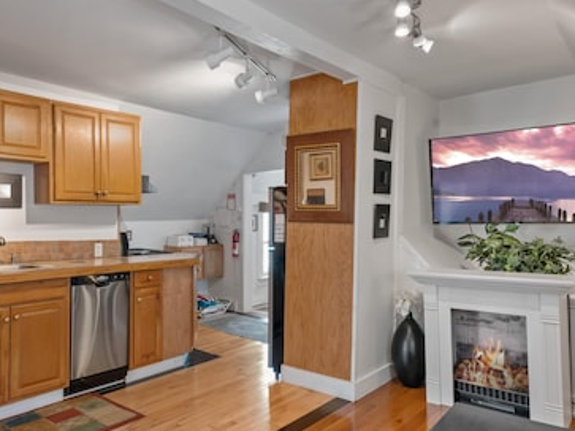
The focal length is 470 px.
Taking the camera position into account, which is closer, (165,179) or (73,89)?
(73,89)

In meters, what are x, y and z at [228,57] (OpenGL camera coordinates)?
(-0.37, 0.98, -2.93)

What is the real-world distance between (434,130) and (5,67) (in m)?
3.59

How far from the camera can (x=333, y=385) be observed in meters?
3.43

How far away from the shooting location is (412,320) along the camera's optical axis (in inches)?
145

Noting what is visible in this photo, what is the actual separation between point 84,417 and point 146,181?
2531 mm

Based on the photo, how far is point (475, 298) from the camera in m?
3.22

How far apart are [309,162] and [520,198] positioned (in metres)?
1.58

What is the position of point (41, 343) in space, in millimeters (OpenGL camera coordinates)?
(-1662, -861, -3096)

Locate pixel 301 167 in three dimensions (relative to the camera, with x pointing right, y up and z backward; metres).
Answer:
(0.10, 0.37, -3.67)

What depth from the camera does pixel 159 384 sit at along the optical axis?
11.8ft

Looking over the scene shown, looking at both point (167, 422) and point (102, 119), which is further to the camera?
point (102, 119)

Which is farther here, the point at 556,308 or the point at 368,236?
the point at 368,236

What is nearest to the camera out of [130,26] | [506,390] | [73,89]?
[130,26]

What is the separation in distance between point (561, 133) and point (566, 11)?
106cm

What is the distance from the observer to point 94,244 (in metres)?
4.21

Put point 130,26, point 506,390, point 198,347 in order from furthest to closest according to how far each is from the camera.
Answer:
1. point 198,347
2. point 506,390
3. point 130,26

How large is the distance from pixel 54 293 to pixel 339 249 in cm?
202

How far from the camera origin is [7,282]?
2910 mm

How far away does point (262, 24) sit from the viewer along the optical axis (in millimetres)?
2456

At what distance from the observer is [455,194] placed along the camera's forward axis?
12.6 feet

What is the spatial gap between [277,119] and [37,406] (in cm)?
343

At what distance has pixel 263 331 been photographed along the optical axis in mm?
5166
